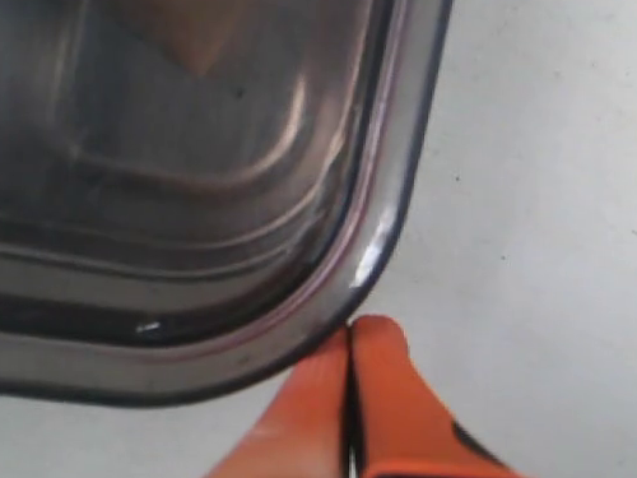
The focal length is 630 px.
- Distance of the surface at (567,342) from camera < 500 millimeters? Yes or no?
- yes
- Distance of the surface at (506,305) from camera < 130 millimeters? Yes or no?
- no
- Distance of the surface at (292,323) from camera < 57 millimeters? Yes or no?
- no
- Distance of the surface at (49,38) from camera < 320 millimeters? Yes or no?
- yes
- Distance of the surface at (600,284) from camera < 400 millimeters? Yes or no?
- yes
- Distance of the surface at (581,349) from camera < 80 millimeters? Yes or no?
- no
